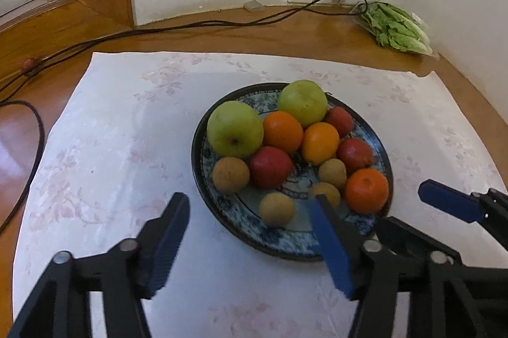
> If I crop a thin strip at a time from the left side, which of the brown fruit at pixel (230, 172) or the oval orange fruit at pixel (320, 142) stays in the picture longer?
The oval orange fruit
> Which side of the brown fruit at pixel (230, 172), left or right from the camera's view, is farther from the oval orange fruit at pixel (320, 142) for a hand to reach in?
Left
